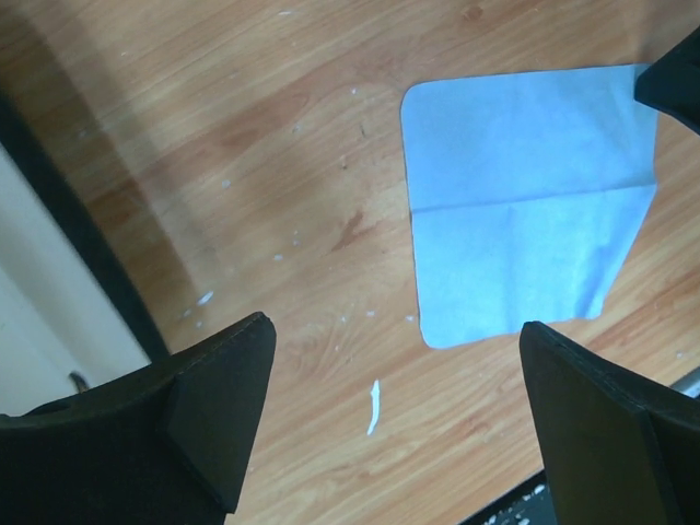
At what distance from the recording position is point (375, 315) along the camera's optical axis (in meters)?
0.243

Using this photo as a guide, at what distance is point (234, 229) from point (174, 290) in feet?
0.130

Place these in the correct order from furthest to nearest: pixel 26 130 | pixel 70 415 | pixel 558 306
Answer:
1. pixel 558 306
2. pixel 26 130
3. pixel 70 415

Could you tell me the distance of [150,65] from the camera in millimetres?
195

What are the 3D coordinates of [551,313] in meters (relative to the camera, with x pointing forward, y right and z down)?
(0.259, 0.115, 0.029)

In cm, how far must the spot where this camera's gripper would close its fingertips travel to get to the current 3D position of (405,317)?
9.9

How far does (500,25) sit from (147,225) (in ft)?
0.594

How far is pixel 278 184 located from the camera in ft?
0.709

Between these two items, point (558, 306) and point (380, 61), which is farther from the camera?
point (558, 306)

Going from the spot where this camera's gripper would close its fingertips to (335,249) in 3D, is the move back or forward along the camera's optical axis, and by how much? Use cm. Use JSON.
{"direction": "forward", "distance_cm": 8.0}

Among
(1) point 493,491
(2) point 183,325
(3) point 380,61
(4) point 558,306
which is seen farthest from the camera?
(1) point 493,491

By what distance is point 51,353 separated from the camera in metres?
0.223

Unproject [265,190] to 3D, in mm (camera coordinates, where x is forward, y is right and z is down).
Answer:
(216, -37, -32)

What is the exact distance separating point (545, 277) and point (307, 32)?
0.171m

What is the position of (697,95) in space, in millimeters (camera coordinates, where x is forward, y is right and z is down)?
(192, 153, -74)

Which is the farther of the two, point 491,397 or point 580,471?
point 491,397

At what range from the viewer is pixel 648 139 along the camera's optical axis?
0.237 m

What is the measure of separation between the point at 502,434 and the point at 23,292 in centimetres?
25.8

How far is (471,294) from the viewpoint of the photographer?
0.812 ft

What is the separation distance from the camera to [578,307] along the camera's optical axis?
0.856 feet

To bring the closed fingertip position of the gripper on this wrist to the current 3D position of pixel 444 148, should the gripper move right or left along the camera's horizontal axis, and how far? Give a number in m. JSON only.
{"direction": "right", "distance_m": 0.031}

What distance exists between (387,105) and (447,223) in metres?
0.064

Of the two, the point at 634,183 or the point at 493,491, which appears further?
the point at 493,491

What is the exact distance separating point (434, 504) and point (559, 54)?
0.265 m

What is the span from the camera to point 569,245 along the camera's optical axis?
0.814 ft

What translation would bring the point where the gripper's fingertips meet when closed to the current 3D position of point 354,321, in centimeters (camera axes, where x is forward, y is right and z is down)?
(9.3, -1.1, 1.0)

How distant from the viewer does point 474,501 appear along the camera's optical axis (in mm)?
292
